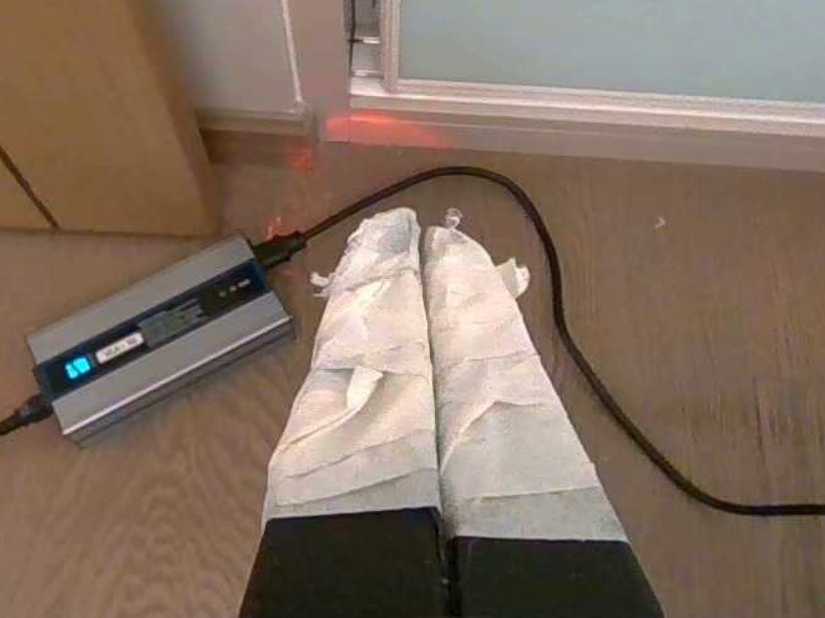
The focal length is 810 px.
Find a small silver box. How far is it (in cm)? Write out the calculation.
Location: (119, 356)
Opposite edges: (45, 395), (268, 283)
Apparent size = √((268 - 45)² + (395 - 283)²) = 250 px
Real size ≈ 22.5 cm
Distance = focal length × real size / apparent size = 810 × 22.5 / 250 = 72.9 cm
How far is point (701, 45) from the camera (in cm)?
72.0
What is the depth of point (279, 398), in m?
0.771
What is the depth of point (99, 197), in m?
0.765
